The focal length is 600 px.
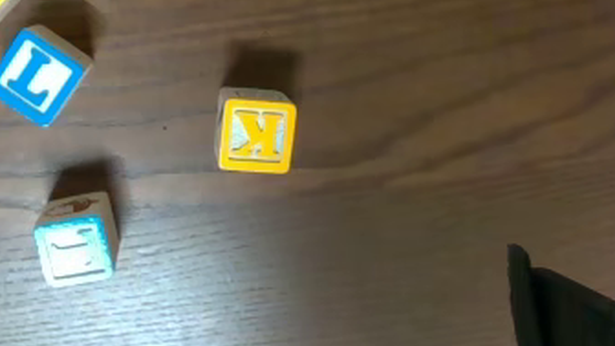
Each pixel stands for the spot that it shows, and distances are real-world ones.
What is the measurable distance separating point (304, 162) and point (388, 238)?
0.195 feet

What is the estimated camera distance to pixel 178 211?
0.283 metres

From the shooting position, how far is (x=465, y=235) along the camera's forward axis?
31.9 centimetres

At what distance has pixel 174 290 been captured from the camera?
29.4 cm

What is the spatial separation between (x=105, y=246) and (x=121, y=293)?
0.162 feet

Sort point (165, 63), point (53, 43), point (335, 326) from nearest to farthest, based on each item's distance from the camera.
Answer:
point (53, 43) → point (165, 63) → point (335, 326)

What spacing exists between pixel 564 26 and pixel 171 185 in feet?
0.649

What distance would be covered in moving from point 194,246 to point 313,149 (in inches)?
2.93

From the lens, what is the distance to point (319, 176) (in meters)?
0.293

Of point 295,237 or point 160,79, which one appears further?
point 295,237

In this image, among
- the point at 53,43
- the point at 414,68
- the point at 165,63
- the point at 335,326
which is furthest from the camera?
the point at 335,326

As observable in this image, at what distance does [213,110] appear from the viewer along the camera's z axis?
0.891ft

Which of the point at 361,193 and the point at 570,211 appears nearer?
the point at 361,193

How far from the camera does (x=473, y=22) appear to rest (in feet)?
0.940

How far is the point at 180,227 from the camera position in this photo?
28.5 centimetres

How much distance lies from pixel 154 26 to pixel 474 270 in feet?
0.660

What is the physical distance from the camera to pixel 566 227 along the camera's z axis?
1.082 feet

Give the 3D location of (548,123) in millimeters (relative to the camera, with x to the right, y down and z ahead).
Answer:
(113, -25, 310)

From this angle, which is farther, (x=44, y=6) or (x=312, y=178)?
(x=312, y=178)

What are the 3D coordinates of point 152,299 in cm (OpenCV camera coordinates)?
(-7.7, 6.3, 29.3)

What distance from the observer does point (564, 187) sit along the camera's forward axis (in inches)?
12.70

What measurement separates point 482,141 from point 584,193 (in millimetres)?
61

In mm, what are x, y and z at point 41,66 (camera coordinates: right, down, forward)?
(-106, -42, 220)
